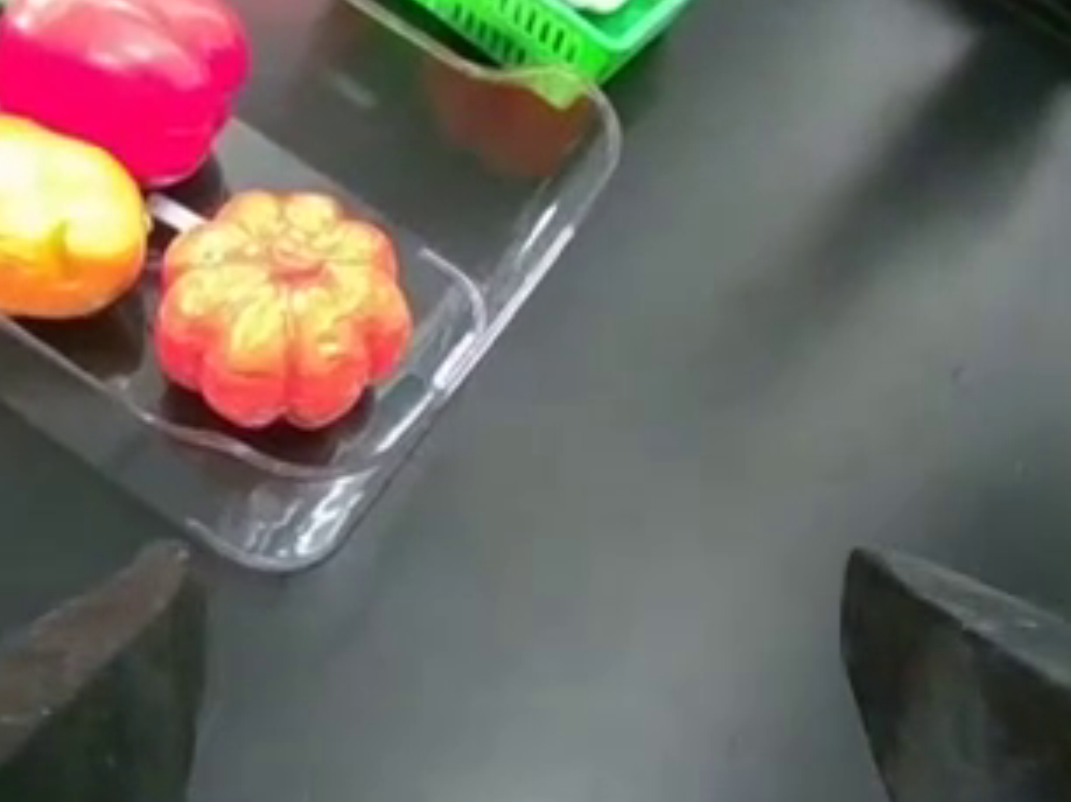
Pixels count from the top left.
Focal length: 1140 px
If the robot picked up the red pepper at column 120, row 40, it would carry it to the orange pumpkin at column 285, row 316 by moving it to the right in the frame.
Vertical direction in the photo, the orange pumpkin to the red pepper: up.
